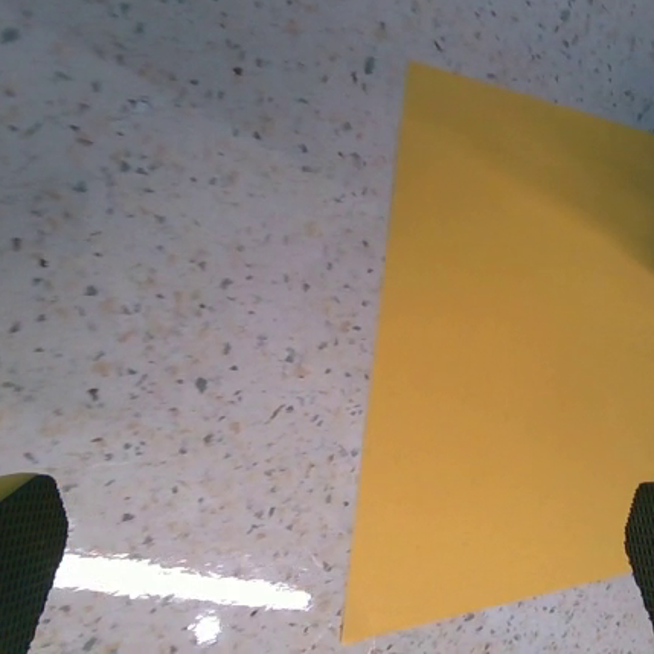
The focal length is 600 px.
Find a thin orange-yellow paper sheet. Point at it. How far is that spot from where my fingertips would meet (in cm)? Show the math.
Where the fingertips would meet: at (344, 505), depth ≈ 9.3 cm
Thin orange-yellow paper sheet: at (561, 238), depth ≈ 22.3 cm
Forward = object depth - fingertip depth = 22.3 - 9.3 = 13.0 cm
Right of the fingertips ≈ 8.3 cm
Down from the fingertips ≈ -5.3 cm
Distance = sqrt(forward^2 + right^2 + down^2) = sqrt(13.0^2 + 8.3^2 + (-5.3)^2) = 16.3 cm
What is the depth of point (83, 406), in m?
0.15
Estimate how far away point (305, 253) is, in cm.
17.5
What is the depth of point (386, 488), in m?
0.20
